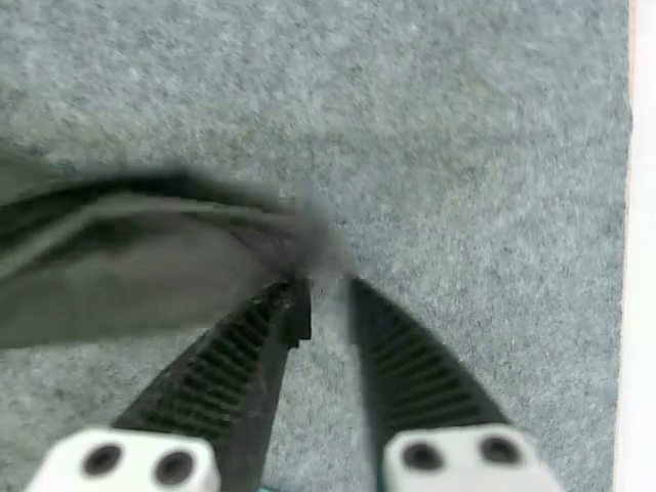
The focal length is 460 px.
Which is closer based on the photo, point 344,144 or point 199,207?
point 199,207

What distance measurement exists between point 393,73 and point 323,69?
33mm

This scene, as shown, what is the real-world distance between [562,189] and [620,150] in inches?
1.76

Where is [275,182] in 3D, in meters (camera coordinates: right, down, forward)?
(-0.020, -0.024, 0.196)

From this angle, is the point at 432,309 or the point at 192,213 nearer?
the point at 192,213

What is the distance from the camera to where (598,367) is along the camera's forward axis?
27.5 centimetres

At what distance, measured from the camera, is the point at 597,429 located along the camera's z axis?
28.2 centimetres

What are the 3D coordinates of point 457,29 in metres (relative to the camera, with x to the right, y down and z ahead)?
(0.063, -0.097, 0.216)

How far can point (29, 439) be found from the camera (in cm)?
17.8

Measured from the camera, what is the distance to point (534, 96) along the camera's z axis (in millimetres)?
234

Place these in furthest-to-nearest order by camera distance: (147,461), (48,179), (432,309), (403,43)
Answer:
(432,309), (403,43), (48,179), (147,461)

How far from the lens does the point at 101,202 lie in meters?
0.170

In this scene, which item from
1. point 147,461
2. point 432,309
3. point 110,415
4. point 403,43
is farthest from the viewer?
point 432,309

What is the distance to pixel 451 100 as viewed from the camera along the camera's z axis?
0.717 feet

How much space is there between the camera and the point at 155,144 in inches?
6.98

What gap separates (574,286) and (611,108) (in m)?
0.098

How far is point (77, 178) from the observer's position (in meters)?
0.169

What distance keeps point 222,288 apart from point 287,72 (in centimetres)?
9.3

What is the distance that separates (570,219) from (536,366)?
0.083 meters

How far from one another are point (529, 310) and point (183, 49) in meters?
0.211

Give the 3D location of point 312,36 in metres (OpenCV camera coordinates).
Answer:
(-0.004, -0.084, 0.194)

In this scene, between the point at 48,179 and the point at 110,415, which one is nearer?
the point at 48,179

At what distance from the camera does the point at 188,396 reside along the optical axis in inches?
3.58
